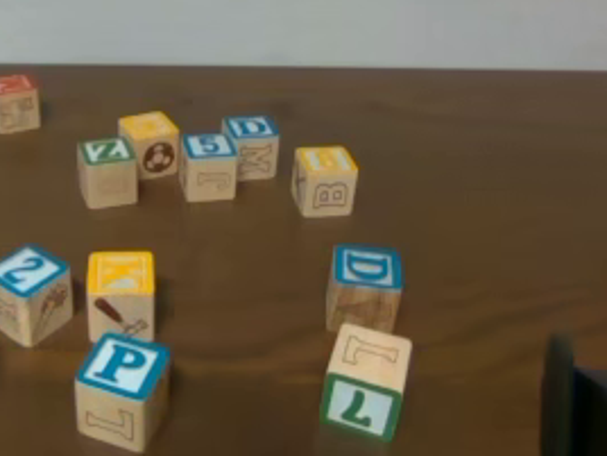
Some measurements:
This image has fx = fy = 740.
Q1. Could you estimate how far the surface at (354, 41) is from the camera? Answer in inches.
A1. 25.0 in

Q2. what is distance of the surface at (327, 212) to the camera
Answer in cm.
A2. 44.9 cm

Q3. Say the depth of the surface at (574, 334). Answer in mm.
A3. 396 mm

